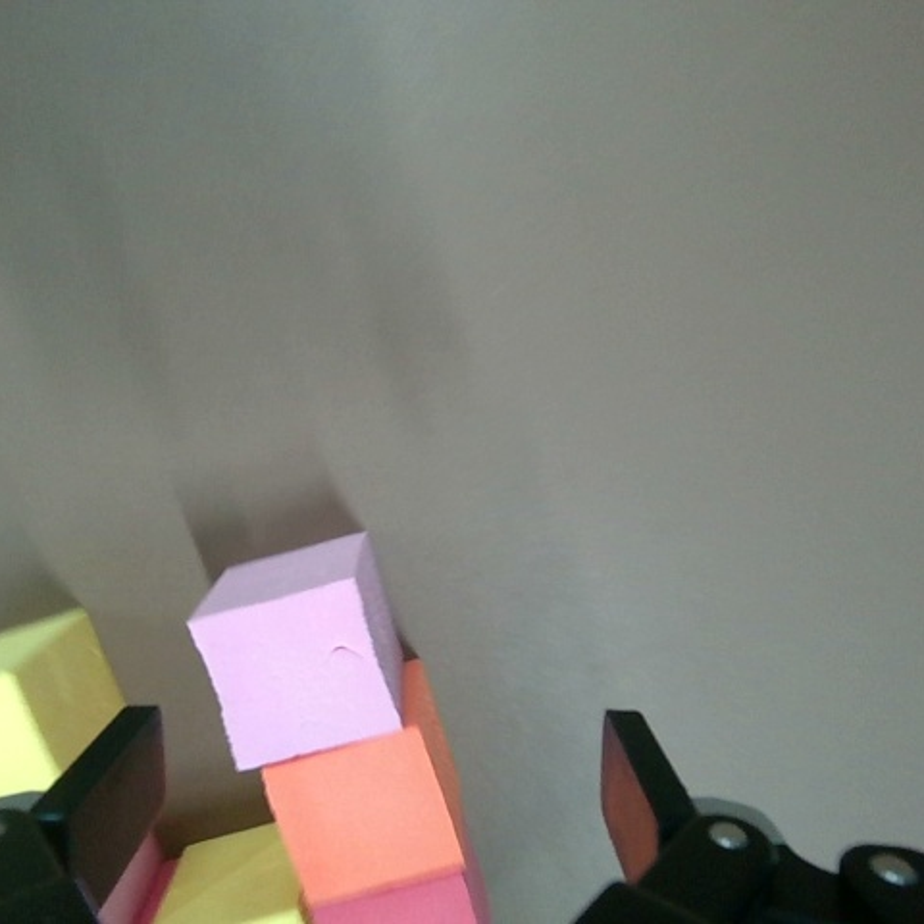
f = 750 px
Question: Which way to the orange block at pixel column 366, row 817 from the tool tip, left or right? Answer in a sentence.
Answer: In this image, the orange block at pixel column 366, row 817 sits on the gripper's left.

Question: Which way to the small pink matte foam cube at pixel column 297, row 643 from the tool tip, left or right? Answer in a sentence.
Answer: In this image, the small pink matte foam cube at pixel column 297, row 643 sits on the gripper's left.

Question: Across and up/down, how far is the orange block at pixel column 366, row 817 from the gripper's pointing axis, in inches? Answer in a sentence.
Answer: The alignment correction needed for the orange block at pixel column 366, row 817 in the gripper's frame is 0.5 in to the left and 2.7 in down.

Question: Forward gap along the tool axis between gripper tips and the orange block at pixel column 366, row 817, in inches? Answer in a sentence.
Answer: The forward distance from the fingertips along the approach axis to the orange block at pixel column 366, row 817 is 3.6 in.

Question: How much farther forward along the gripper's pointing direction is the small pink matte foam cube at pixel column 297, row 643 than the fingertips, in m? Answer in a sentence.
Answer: Measured along the approach axis, the fingertips are short of the small pink matte foam cube at pixel column 297, row 643 by 0.084 m.

